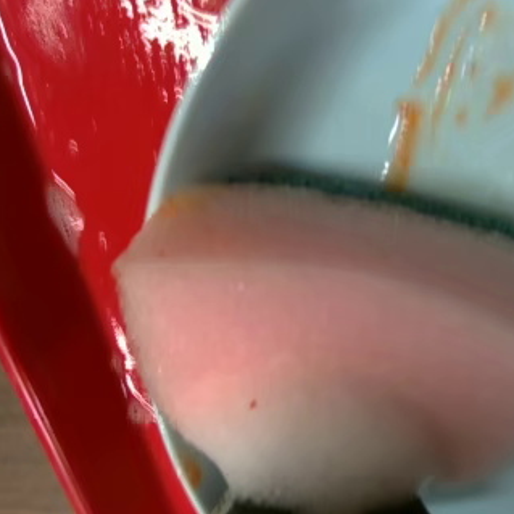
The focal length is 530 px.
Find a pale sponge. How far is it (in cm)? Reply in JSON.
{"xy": [355, 331], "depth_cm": 7.0}
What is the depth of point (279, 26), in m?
0.07
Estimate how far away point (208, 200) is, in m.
0.08
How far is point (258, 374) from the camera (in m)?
0.07
